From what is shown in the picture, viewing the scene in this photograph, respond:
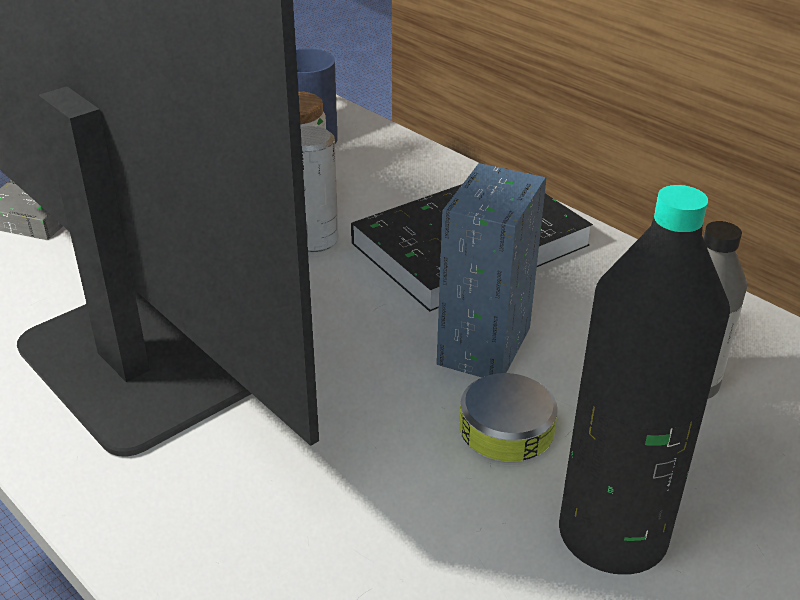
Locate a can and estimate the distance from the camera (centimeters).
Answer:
(507, 417), 84.7 centimeters

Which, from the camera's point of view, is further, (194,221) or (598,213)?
(598,213)

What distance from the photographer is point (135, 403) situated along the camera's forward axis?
89.4 cm

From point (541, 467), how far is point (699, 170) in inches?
22.84

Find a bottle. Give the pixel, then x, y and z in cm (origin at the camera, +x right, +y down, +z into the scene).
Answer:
(644, 390), at (16.1, 6.0, 64.7)

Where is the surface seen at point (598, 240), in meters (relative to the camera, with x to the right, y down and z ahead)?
(0.229, -0.069, 1.133)

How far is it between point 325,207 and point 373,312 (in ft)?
0.45

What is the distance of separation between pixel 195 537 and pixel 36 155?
0.40 meters

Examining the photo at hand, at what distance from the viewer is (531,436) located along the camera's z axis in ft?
2.73

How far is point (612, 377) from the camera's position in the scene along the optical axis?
2.153 feet

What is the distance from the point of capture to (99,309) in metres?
0.89

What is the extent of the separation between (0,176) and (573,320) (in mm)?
2188

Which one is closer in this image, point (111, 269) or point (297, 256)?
point (297, 256)

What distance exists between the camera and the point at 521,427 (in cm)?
83.7

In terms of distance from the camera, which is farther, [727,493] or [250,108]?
[727,493]

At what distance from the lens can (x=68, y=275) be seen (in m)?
1.07

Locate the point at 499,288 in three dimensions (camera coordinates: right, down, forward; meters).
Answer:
(0.088, -0.010, 0.871)

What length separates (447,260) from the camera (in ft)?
2.88

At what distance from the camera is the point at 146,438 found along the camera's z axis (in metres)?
0.86
